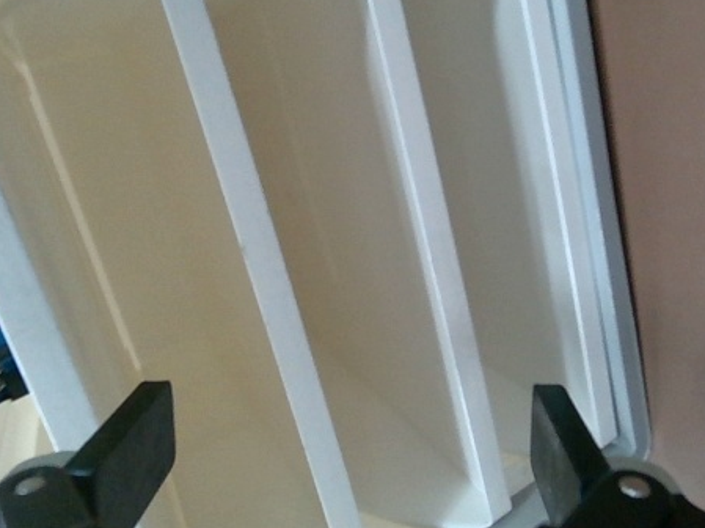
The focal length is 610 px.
Question: Is the drawer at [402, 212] within 2 centimeters of the gripper's line of approach?
A: Yes
B: No
Answer: B

Question: How far forward of the tool tip is the drawer, along the tool axis?
A: 8.3 centimeters
B: 15.7 centimeters
Answer: A

